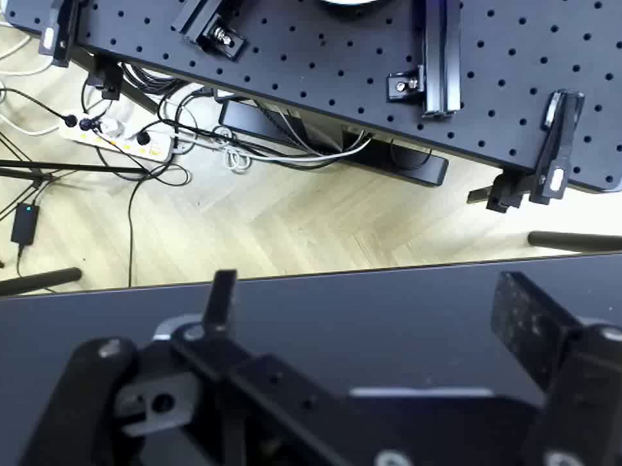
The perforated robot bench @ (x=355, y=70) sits 48.1 centimetres from the camera.
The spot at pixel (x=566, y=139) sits 45.3 centimetres from the camera.
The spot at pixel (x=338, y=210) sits 130.7 centimetres from the camera.
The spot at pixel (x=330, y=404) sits 8.5 centimetres from the camera.
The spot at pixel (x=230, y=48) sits 48.8 centimetres from the camera.
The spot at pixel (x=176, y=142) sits 130.5 centimetres from the camera.
